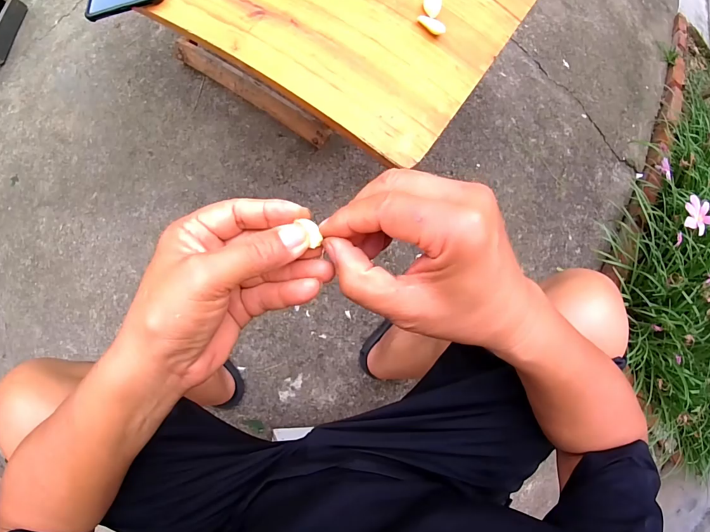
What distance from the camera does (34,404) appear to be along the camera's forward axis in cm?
24.5

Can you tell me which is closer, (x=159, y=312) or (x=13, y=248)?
(x=159, y=312)

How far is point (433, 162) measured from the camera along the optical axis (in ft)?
2.73

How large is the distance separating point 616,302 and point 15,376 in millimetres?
615

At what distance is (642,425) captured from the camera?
271mm

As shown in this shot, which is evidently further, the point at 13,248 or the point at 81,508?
the point at 13,248

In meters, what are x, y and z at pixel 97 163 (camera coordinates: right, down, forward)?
(-0.558, -0.236, 0.698)

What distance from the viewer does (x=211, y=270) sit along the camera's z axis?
0.649 feet

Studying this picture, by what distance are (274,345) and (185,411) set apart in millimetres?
365

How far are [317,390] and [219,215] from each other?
613 millimetres

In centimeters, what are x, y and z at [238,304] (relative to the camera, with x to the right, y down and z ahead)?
(-7.9, 2.6, 25.5)

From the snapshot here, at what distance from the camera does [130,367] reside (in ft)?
0.63

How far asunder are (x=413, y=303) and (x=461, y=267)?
3.7 centimetres

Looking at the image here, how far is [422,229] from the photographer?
7.57 inches

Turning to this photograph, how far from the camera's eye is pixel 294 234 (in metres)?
0.23

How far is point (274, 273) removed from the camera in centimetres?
25.5

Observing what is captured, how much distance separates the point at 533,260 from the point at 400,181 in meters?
0.76

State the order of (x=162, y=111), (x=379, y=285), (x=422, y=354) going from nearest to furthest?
1. (x=379, y=285)
2. (x=422, y=354)
3. (x=162, y=111)

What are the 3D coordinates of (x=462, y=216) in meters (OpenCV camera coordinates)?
(0.054, -0.025, 0.190)

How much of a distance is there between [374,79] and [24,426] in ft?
1.38

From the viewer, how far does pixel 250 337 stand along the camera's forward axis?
756 mm

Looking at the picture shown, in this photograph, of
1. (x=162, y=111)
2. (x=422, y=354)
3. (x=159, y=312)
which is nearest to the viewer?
(x=159, y=312)
